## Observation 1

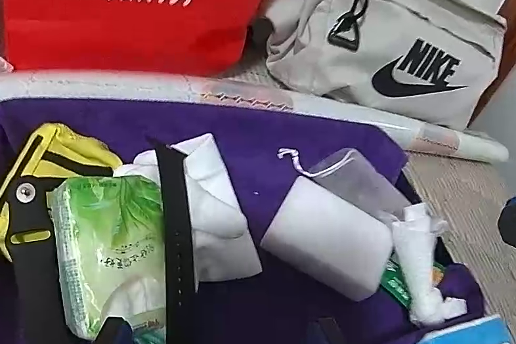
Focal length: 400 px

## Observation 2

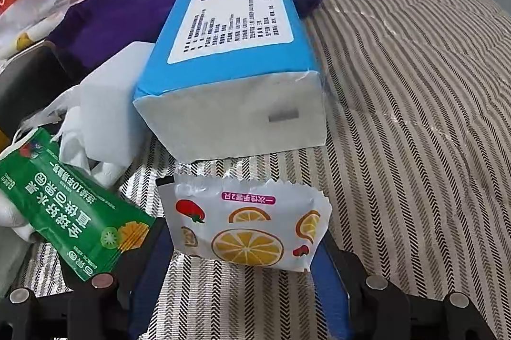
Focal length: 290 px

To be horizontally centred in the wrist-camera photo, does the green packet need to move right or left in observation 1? right
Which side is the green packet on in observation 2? left
